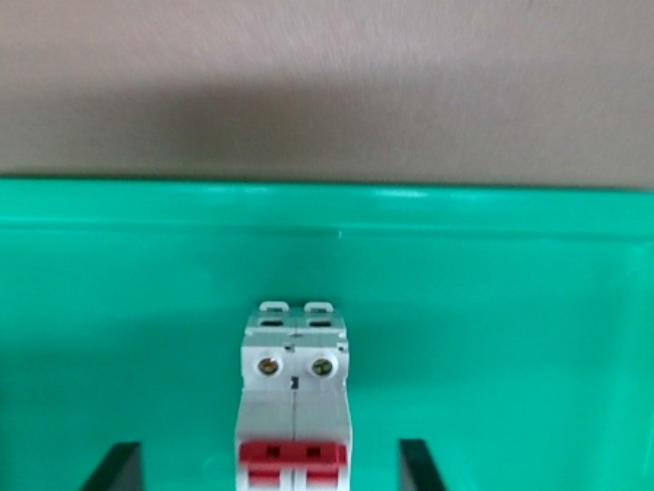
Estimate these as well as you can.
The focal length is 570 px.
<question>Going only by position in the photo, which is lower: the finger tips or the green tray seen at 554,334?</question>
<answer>The finger tips.</answer>
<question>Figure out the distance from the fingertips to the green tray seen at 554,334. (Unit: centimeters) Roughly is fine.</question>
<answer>Roughly 13 cm.</answer>
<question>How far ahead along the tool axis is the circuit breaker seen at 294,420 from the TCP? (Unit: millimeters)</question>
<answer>About 13 mm.</answer>
